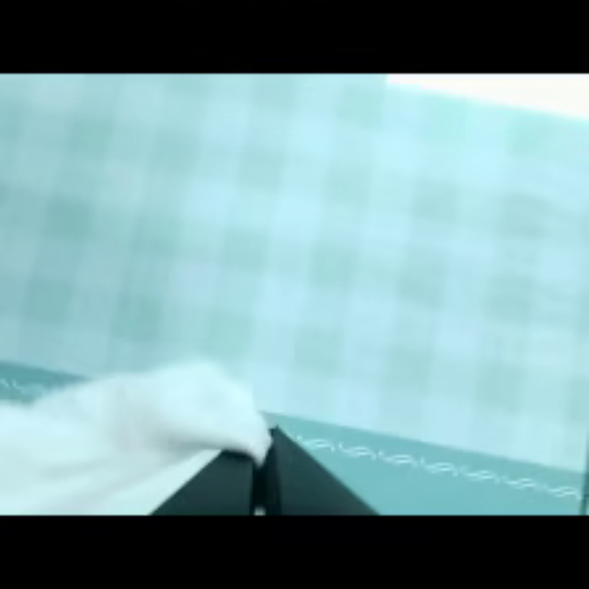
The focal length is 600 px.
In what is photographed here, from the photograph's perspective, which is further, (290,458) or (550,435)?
(550,435)

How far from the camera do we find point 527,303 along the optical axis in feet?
1.82

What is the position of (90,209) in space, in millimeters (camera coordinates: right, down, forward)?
(-152, -109, 557)

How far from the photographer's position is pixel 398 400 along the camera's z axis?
0.54 m

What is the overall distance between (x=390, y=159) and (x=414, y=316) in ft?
0.50

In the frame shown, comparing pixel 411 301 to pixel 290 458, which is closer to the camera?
pixel 290 458

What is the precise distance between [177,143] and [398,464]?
1.173ft

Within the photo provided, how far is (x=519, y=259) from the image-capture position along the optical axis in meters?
0.56

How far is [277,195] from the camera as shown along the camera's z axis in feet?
1.86

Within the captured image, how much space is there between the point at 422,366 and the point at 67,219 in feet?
1.15

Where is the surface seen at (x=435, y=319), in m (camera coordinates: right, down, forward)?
(0.164, -0.007, 0.551)

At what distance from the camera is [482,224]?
0.56m

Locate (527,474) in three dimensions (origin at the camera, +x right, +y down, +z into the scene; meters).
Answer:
(0.239, 0.130, 0.532)

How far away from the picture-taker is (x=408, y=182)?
570 millimetres

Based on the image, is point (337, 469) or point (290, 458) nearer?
point (290, 458)

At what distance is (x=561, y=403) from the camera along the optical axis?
544mm

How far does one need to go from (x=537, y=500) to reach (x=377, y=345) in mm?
193

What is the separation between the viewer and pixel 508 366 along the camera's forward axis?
0.55 m

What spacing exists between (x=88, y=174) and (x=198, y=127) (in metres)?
0.11

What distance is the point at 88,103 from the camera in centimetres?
57.0

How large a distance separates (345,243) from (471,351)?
0.496 feet
